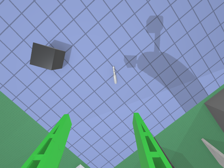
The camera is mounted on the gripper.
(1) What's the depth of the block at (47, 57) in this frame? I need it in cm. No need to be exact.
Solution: 28
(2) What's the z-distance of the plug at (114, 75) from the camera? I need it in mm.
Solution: 375
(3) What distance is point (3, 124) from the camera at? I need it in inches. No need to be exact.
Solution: 51
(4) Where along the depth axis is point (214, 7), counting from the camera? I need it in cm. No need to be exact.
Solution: 36
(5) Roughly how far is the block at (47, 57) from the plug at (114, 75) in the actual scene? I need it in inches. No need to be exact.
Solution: 8
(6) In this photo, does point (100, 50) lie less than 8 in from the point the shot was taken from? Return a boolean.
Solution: False
